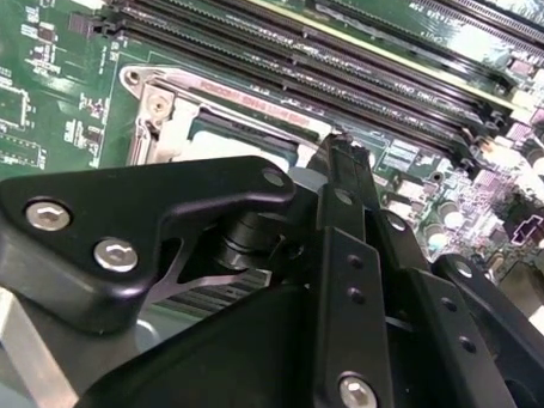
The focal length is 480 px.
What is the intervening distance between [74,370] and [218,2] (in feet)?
0.410

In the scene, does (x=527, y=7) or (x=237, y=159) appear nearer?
(x=237, y=159)

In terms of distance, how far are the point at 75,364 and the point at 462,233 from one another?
17.8 centimetres

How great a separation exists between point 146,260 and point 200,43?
111 mm

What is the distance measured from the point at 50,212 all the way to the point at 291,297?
0.142ft

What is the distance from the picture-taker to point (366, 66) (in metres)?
0.165

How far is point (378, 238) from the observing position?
119mm

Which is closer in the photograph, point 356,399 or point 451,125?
point 356,399

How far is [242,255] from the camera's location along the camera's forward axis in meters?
0.112

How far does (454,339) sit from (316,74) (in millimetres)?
111

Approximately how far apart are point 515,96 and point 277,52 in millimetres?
82

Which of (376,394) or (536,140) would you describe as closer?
(376,394)

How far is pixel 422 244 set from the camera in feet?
0.693

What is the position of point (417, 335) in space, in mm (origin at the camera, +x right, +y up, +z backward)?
(28, -25, -89)

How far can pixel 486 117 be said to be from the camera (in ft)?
0.541

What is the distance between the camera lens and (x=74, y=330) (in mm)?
74

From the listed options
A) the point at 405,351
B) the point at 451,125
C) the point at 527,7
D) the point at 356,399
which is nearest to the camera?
the point at 356,399

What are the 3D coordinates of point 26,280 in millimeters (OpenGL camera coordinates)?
(-36, -11, -73)

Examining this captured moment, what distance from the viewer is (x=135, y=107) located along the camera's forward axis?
18.4 centimetres

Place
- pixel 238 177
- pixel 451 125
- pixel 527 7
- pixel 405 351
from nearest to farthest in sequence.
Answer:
pixel 405 351, pixel 238 177, pixel 527 7, pixel 451 125

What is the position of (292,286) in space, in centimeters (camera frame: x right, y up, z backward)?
(0.4, -1.6, -9.2)

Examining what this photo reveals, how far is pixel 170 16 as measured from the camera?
160 mm

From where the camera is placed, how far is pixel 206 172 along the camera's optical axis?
0.105 meters
